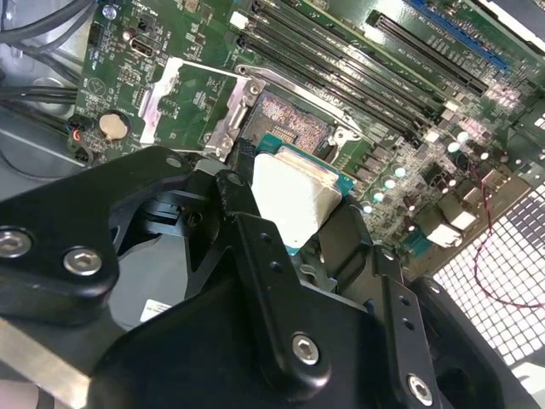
(1) Find the distance between the surface at (70,151) and the camera. (Unit: inches) A rough figure will do.
Solution: 10
(2) At what distance from the camera does the surface at (224,235) appear, in inches? A rough figure will do.
Solution: 4
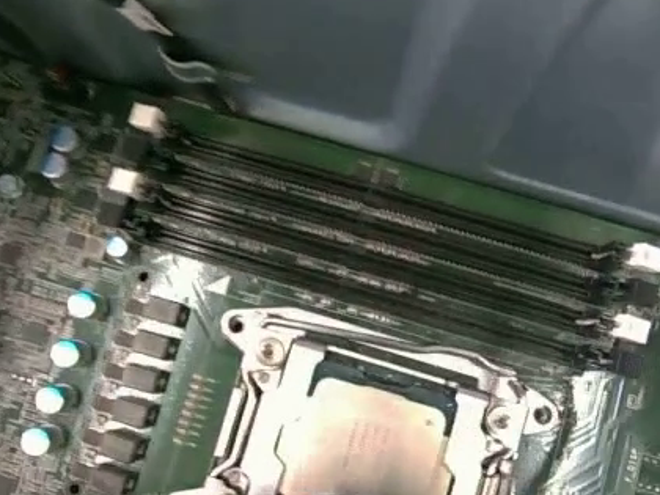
(3) Find the distance between the surface at (139,189) and the camera. (Unit: inches) A rough figure will do.
Solution: 7
(4) At what distance from the camera does the surface at (29,390) appear, in inches? A rough figure will do.
Solution: 7
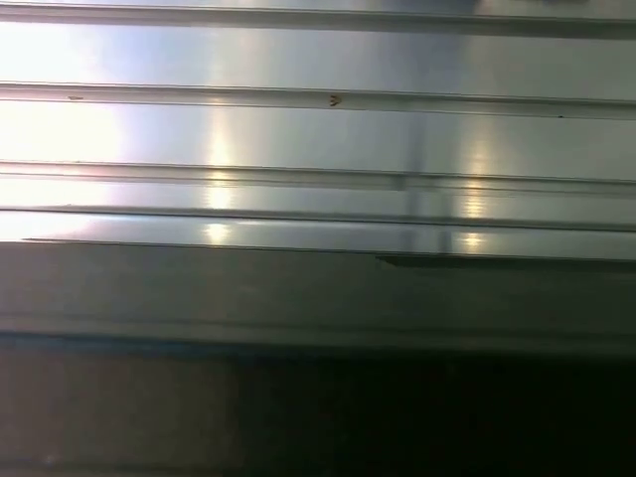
(5) Find the distance between the surface at (383,33) and the camera. (Unit: inches) A rough figure will do.
Solution: 8
(6) At what distance from the camera does the surface at (153,49) appear, in inches? A rough figure will do.
Solution: 8
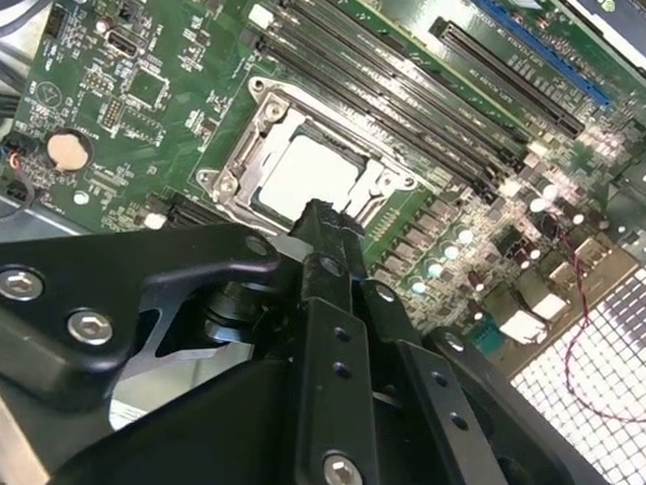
(7) Find the distance between the surface at (627,241) and the camera. (Unit: inches) A rough figure will do.
Solution: 11
(8) At what distance from the camera does the surface at (55,266) appear, in inches? A rough figure will do.
Solution: 3
